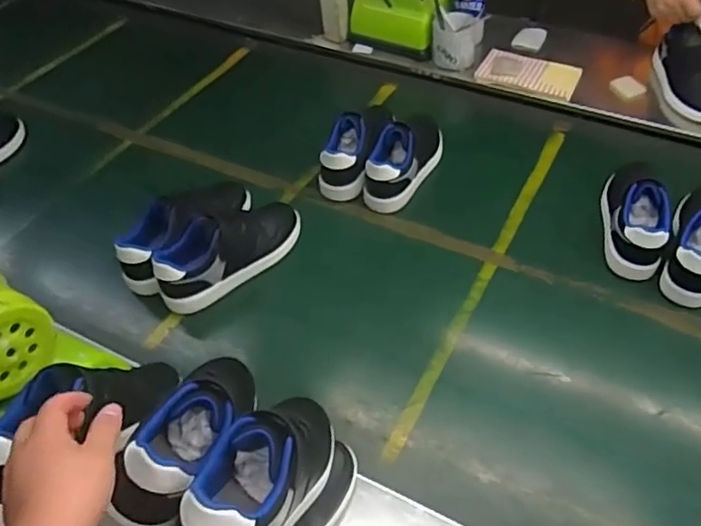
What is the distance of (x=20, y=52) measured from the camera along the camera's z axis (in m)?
1.383

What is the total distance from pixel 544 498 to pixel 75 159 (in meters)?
1.012

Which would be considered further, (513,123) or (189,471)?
(513,123)

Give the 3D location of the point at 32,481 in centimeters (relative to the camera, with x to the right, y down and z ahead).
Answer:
(-19.5, 13.4, 37.6)

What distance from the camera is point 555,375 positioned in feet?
2.373

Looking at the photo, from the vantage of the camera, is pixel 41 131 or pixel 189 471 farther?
pixel 41 131

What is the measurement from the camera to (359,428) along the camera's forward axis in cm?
67.8

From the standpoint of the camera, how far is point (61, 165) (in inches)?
45.16

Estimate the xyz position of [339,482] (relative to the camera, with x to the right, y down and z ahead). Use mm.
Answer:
(-10, 218, 583)

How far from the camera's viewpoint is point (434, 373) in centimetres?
73.1

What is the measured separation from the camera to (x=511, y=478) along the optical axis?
0.626 meters

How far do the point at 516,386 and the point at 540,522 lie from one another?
17.0cm

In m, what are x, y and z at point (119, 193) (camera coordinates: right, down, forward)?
(-0.375, -0.114, 0.994)

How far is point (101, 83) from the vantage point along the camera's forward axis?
1248mm

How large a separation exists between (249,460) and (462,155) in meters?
0.772

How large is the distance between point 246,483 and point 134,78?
3.304 feet

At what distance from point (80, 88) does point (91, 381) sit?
0.878m

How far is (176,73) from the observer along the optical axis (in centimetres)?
126.7

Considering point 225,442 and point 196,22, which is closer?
point 225,442

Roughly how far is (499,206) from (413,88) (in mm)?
331

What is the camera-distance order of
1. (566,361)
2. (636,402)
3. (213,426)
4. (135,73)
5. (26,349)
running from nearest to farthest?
(213,426), (26,349), (636,402), (566,361), (135,73)

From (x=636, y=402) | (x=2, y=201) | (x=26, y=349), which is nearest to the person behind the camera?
(x=26, y=349)

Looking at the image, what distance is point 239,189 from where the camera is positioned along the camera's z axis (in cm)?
94.1
